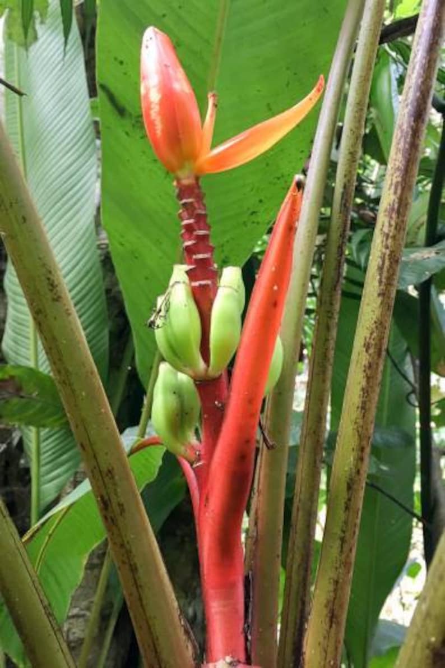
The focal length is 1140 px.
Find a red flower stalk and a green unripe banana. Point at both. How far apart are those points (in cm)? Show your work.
Red flower stalk: at (258, 331), depth ≈ 66.1 cm
Green unripe banana: at (180, 326), depth ≈ 67.8 cm
Gap in the image plane ≈ 4.6 cm
Depth gap = 67.8 − 66.1 = 1.7 cm
Total distance = √(gap in the image plane² + depth gap²) = √(4.6² + 1.7²) = 4.9 cm
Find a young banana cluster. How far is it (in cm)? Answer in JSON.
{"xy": [189, 355], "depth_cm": 68.5}
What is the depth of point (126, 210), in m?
0.970
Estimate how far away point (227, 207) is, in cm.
95.9
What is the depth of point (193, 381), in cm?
70.5
